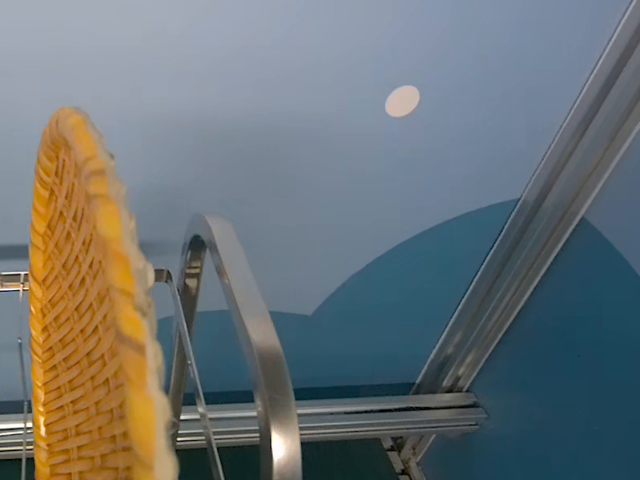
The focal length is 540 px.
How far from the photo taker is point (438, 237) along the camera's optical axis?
0.574 metres

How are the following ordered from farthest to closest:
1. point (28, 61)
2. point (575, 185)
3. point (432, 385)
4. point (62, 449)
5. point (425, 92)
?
point (432, 385)
point (575, 185)
point (425, 92)
point (28, 61)
point (62, 449)

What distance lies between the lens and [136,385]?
3.20 inches

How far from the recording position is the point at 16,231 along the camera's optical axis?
1.298ft

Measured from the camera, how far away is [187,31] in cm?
36.2

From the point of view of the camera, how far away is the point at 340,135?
1.518ft

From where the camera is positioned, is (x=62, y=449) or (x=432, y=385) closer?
(x=62, y=449)

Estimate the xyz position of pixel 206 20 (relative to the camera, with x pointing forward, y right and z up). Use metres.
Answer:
(0.363, -0.078, 0.139)

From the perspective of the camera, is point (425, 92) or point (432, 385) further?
point (432, 385)

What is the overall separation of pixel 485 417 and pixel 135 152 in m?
0.475

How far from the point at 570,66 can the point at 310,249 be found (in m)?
0.236

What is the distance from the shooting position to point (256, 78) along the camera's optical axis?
1.324ft

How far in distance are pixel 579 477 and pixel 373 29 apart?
42.0 centimetres

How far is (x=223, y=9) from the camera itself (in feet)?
1.194

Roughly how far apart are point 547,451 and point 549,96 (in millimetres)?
312

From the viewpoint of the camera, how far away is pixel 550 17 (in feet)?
1.548

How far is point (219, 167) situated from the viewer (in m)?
0.436

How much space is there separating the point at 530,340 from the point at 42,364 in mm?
522

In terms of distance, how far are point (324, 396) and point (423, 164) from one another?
0.295 m

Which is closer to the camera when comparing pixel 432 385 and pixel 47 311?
pixel 47 311

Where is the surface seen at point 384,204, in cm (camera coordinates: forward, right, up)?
(52.5, 4.8, 2.9)

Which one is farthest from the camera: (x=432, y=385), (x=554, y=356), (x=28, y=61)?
(x=432, y=385)

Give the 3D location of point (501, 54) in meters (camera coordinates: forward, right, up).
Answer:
(0.474, 0.124, 0.130)
